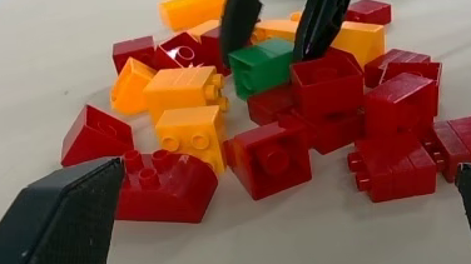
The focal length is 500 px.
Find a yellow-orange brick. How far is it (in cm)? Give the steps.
Position in the image: (177, 88)
Opposite edges: (145, 98), (221, 85)
Size in pixels = √((221 - 145)² + (98 - 85)²) = 77 px
Real size ≈ 4.5 cm
Distance = focal length · real size / size in pixels = 500 · 4.5 / 77 = 29.2 cm
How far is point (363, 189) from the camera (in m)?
0.216
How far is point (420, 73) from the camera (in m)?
0.267
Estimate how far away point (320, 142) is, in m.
0.251
